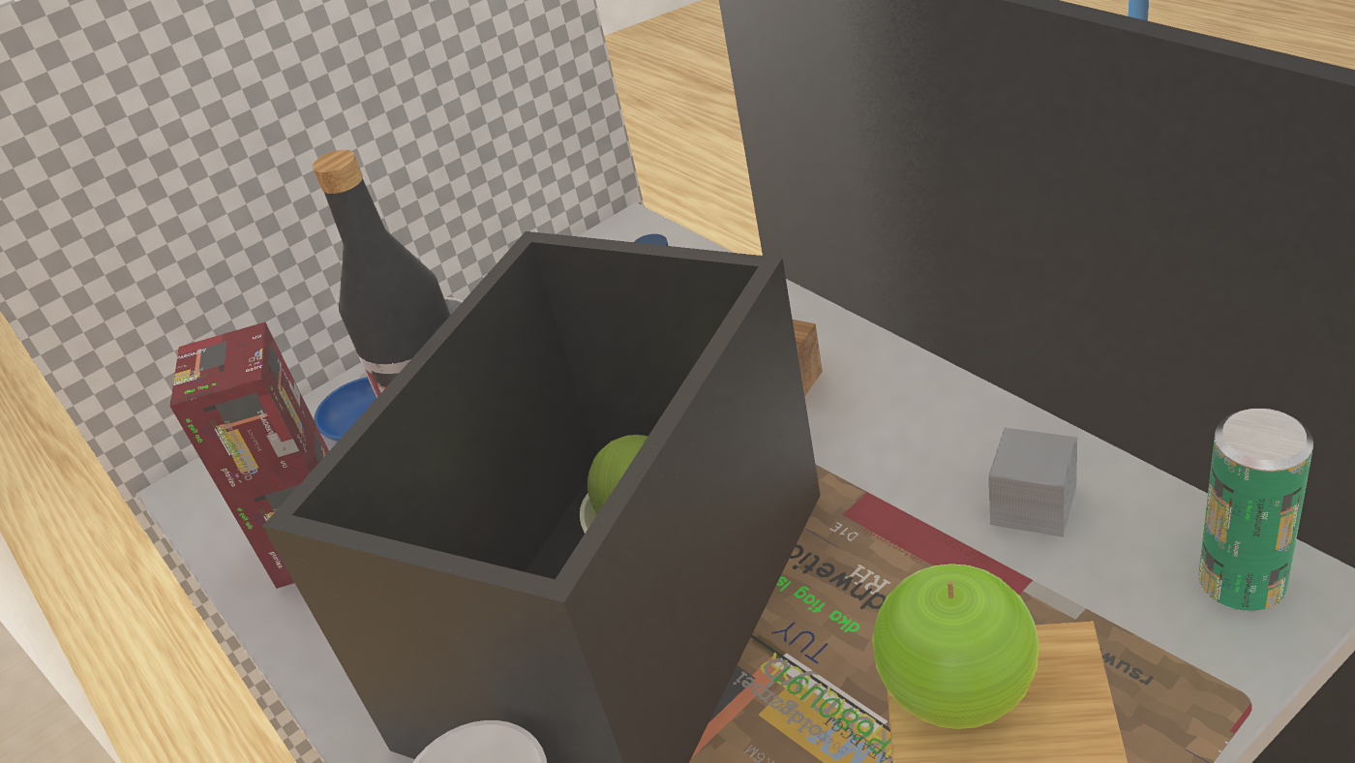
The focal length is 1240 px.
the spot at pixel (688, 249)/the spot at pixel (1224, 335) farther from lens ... The spot at pixel (1224, 335).
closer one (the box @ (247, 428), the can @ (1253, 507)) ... The can.
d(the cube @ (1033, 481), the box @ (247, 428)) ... 55.2 centimeters.
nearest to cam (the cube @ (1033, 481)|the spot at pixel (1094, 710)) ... The spot at pixel (1094, 710).
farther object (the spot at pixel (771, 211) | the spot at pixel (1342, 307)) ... The spot at pixel (771, 211).
